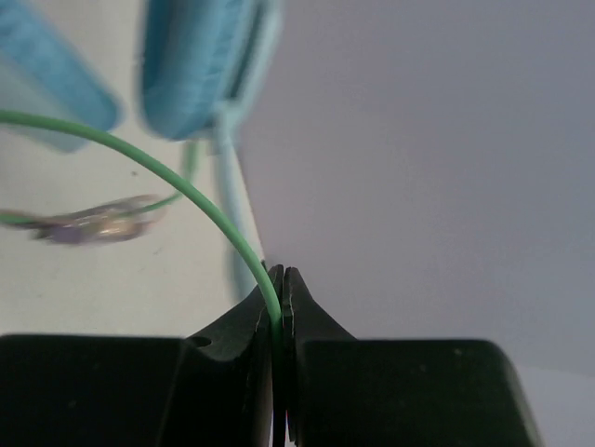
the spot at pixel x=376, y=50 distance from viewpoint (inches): 19.3
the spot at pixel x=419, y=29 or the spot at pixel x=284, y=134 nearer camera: spot at pixel x=419, y=29
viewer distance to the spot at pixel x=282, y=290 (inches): 4.5
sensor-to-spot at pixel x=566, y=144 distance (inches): 17.9
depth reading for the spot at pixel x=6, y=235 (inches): 13.8
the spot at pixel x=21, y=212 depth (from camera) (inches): 14.2
